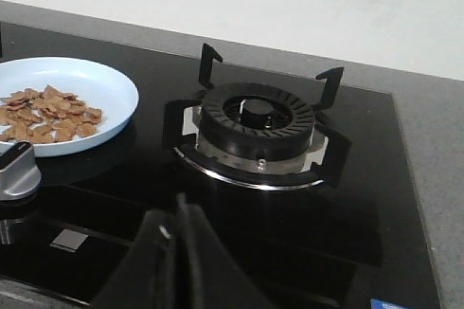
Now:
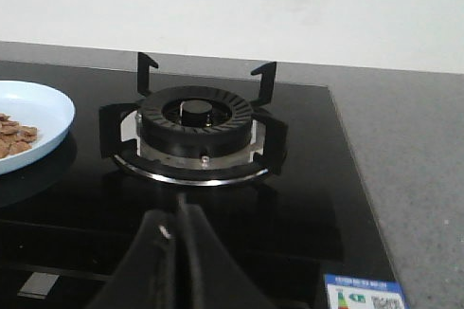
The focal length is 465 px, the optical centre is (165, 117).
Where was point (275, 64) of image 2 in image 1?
[341, 71]
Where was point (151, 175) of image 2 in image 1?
[207, 172]
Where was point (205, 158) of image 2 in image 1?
[261, 161]
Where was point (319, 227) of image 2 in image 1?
[370, 246]
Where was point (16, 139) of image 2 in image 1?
[83, 120]
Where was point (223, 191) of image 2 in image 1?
[276, 197]
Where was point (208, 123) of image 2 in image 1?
[268, 125]
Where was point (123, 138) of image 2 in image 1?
[184, 132]
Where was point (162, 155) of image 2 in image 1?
[219, 153]
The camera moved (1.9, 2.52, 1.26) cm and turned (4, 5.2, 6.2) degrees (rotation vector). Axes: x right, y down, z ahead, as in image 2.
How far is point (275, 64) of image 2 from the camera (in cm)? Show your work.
Same point in image 1: (341, 71)
Lens distortion: small
Without the rotation = (341, 71) rotated by (-4, -5.2, -6.2) degrees = (289, 89)
Parallax in y = 89 − 64 = 25 px
Pixels from centre = 89 − 117 = -28 px
Depth = (focal length × move down − pixels from centre × move ahead) ÷ parallax = (465 × 2.52 − (-28) × 1.26) ÷ 25 = (1171.8 − (-35.28)) ÷ 25 = 1207.08 ÷ 25 = 48.3 cm
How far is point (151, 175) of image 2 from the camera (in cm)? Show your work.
Same point in image 1: (207, 172)
Lens distortion: small
Without the rotation = (207, 172) rotated by (-4, -5.2, -6.2) degrees = (172, 202)
Parallax in y = 202 − 175 = 27 px
Pixels from centre = 202 − 117 = 85 px
Depth = (focal length × move down − pixels from centre × move ahead) ÷ parallax = (465 × 2.52 − 85 × 1.26) ÷ 27 = (1171.8 − 107.1) ÷ 27 = 1064.7 ÷ 27 = 39.4 cm
